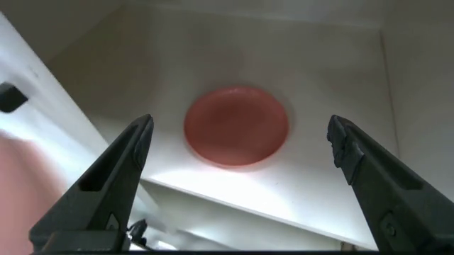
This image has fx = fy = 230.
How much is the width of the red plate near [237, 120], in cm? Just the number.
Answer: 15.9
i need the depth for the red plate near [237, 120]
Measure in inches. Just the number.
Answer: 14.4
